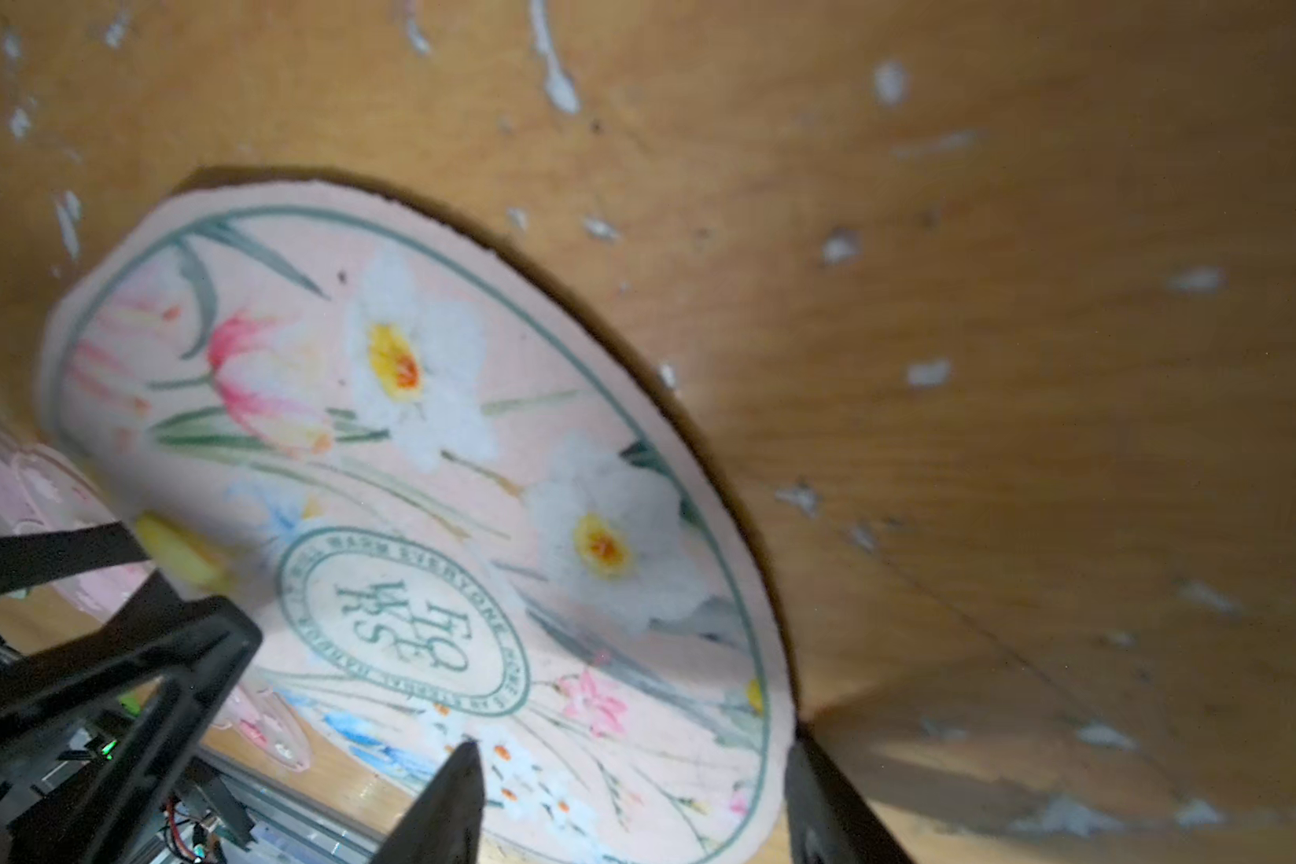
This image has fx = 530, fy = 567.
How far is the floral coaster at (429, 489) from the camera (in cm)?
10.2
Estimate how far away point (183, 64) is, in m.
0.08
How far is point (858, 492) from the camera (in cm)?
6.7
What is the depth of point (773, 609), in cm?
8.1
